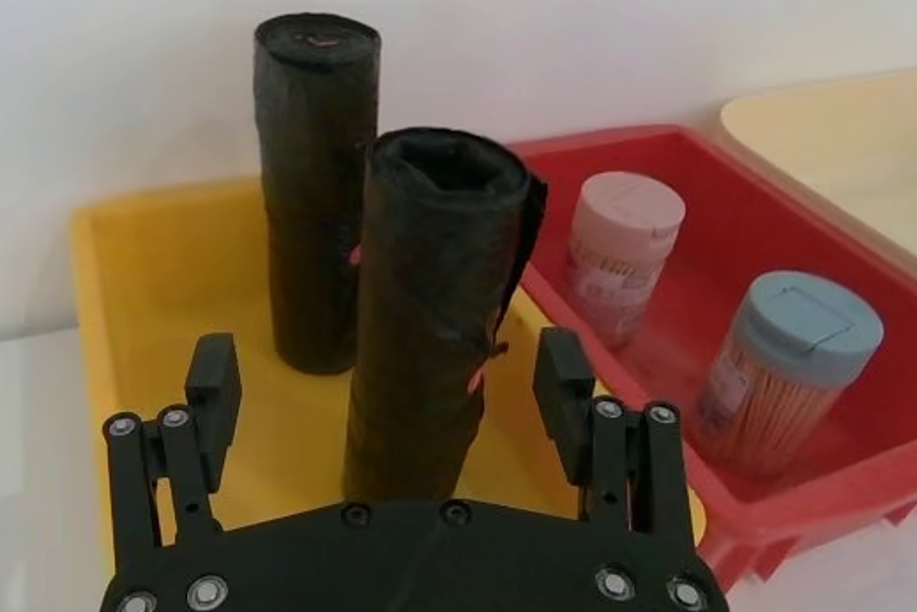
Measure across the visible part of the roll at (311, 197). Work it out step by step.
True span ~ 16.5 cm
Edges: (306, 370), (318, 15)
Apparent span = sqrt((318 - 306)**2 + (370 - 15)**2) = 355 px
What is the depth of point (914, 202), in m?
0.564
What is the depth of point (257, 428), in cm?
33.0
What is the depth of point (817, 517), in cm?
21.7
